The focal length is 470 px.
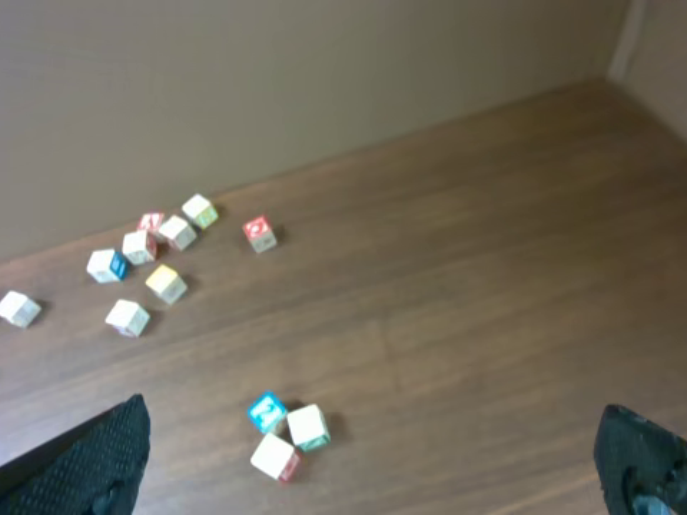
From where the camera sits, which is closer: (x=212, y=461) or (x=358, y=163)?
(x=212, y=461)

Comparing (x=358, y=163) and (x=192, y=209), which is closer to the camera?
(x=192, y=209)

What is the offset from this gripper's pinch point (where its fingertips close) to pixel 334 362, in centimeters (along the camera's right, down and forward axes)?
(-1.5, 7.9, 40.9)

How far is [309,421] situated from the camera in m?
0.439

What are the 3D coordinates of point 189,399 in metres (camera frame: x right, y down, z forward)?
(-0.164, 0.153, 0.508)

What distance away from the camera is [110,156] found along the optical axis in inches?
24.18

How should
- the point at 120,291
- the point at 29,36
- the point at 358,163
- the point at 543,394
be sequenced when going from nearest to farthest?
the point at 543,394 → the point at 29,36 → the point at 120,291 → the point at 358,163

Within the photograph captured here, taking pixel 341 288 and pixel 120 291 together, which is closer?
pixel 341 288

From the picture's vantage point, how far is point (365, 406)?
46.8 centimetres

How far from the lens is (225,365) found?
0.525 m

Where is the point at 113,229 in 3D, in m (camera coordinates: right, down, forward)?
(-0.333, -0.041, 0.694)

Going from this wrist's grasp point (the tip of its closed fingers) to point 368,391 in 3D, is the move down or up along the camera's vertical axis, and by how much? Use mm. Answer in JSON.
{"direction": "down", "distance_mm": 103}

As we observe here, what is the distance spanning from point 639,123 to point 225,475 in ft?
2.291

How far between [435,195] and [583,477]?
370 millimetres

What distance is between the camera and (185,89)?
570 mm

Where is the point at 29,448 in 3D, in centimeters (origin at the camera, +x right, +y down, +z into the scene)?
(-33.2, 20.3, 50.9)

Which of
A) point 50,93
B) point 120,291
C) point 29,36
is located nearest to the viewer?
point 29,36

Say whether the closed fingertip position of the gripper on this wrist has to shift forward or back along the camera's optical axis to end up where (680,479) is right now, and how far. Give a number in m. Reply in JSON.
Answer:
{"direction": "back", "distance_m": 0.028}

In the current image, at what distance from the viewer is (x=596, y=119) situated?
66.0cm

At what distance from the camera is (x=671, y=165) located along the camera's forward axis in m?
0.583

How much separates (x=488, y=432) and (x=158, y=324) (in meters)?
0.399

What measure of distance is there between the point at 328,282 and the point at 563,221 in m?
0.301

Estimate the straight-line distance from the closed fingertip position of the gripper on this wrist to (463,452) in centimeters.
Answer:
37.6

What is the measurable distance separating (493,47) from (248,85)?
338 mm

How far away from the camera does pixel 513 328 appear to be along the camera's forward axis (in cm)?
48.8

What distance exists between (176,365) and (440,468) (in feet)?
1.013

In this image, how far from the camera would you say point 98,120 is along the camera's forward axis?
0.573 meters
